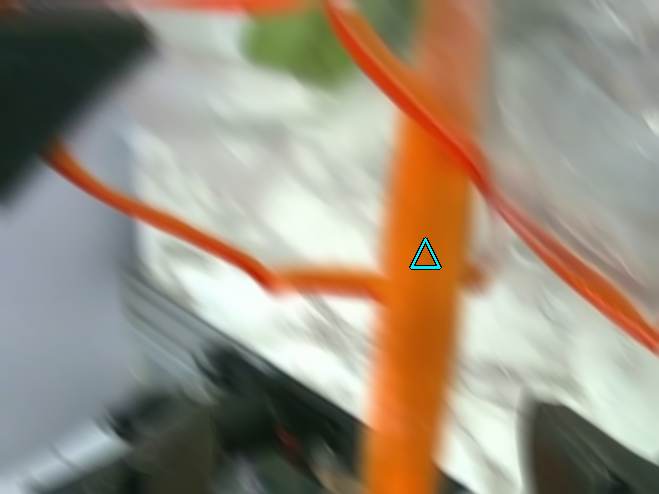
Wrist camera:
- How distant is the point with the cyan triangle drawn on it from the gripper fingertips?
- 76 mm
